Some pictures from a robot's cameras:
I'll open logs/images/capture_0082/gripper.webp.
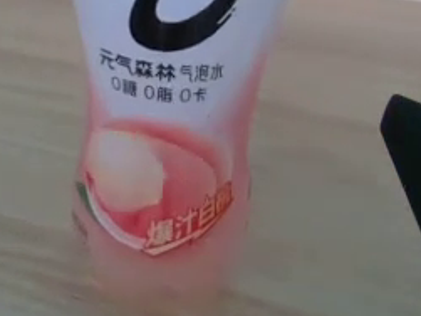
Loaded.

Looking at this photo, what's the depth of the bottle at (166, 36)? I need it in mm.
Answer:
137
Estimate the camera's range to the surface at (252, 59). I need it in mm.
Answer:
154
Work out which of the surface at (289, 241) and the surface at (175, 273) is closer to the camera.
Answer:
surface at (175, 273)
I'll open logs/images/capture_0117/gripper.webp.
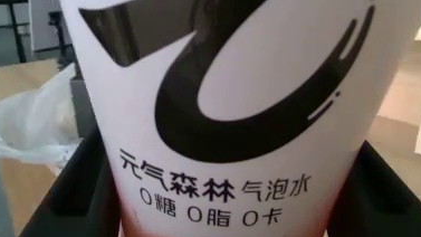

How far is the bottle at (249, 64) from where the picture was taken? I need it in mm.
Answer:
54
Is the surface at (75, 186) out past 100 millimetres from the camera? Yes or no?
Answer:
no
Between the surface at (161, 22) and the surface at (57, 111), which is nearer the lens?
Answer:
surface at (161, 22)
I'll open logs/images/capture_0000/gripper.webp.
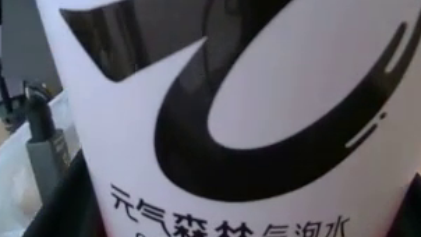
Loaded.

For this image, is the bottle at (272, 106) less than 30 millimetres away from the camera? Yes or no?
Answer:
no
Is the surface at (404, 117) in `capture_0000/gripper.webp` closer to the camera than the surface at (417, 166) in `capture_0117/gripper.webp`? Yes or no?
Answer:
yes
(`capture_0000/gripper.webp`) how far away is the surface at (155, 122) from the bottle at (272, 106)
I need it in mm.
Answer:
15
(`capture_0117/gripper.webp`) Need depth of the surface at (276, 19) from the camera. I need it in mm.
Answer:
51
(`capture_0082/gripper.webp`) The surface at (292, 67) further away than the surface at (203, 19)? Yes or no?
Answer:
yes
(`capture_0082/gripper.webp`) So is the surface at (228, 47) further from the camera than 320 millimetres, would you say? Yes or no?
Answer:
no
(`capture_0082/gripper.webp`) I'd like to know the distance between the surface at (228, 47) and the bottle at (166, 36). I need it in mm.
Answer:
17
